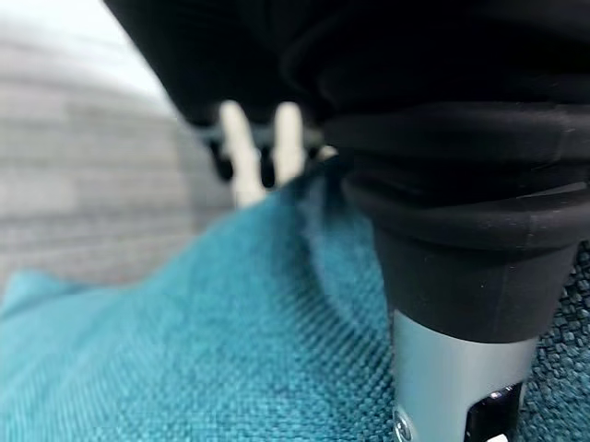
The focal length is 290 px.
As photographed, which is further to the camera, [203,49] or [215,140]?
[215,140]

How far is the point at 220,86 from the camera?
10.2 cm

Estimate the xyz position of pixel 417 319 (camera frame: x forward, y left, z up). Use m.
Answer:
(0.066, -0.026, -0.019)

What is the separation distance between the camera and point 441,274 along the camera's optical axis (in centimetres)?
5.8

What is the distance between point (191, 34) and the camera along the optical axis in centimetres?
7.8

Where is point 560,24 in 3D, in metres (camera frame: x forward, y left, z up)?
(0.040, -0.036, 0.030)

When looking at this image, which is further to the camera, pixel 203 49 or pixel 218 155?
pixel 218 155

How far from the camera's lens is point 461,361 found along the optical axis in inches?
2.45

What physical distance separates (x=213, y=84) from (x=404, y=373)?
106mm

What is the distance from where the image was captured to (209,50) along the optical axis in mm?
84

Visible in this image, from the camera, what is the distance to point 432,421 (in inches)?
2.64

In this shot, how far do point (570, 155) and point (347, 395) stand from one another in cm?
6.6

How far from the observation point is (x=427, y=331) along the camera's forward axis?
65 mm

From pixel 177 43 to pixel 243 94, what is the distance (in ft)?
0.097

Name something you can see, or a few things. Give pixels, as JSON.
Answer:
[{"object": "teal cloth", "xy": [185, 350]}]

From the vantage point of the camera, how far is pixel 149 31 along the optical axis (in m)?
0.075

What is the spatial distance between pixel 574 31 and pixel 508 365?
6.0cm

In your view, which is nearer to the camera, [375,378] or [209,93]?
[375,378]
